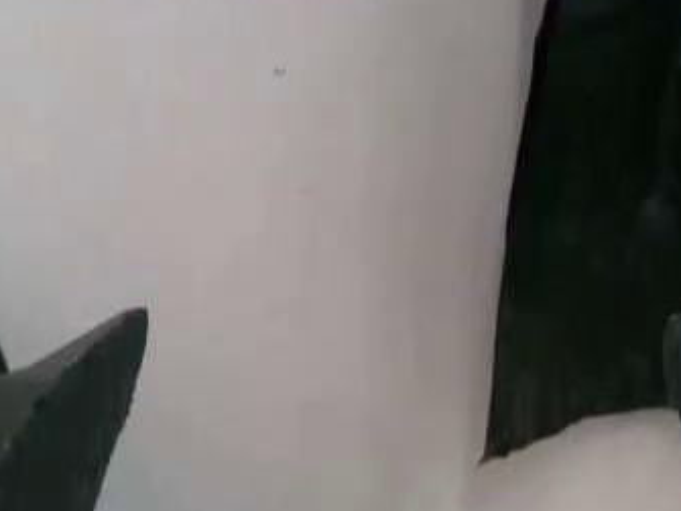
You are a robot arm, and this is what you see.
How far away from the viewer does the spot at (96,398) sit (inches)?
About 4.2 inches.
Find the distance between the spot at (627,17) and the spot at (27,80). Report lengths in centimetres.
About 36.1 centimetres.
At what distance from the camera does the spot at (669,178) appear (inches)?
About 16.6 inches.
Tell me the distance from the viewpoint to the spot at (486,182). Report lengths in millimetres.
About 463 millimetres.
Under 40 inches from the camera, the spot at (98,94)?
Yes.
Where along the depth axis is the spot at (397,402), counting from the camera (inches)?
About 19.7 inches.
